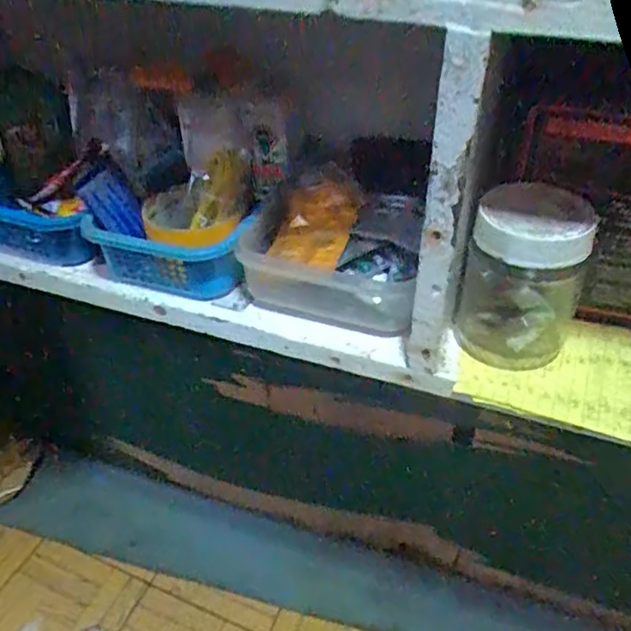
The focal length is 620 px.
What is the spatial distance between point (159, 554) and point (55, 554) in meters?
0.173

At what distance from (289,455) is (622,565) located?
20.24 inches

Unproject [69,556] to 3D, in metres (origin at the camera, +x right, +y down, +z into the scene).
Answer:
(-0.418, 0.411, 1.057)

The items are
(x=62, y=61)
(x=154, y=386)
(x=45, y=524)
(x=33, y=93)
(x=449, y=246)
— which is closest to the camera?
(x=449, y=246)

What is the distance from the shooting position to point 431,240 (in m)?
0.352

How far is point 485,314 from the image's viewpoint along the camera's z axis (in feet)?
1.319

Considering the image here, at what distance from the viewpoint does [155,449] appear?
1.065 metres

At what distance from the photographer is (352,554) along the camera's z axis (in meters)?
1.012

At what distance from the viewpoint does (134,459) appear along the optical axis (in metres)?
1.102

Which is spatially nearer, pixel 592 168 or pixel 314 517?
pixel 592 168

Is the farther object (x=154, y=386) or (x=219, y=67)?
(x=154, y=386)

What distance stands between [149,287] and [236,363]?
372 mm

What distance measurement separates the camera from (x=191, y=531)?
1084mm

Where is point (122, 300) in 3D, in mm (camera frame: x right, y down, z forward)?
(-155, -12, 501)

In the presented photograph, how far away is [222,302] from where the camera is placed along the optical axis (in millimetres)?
482

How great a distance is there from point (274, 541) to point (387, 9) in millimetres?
930

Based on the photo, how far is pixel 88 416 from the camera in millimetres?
1005

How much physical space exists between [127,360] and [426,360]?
21.74 inches

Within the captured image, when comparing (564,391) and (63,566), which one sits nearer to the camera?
(564,391)

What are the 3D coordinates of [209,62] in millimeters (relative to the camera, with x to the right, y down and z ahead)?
(-72, -171, 422)

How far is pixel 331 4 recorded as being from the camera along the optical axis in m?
0.292

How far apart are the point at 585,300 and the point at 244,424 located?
2.033ft

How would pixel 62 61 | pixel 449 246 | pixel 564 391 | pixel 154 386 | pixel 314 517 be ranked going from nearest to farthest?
pixel 449 246 < pixel 564 391 < pixel 62 61 < pixel 154 386 < pixel 314 517
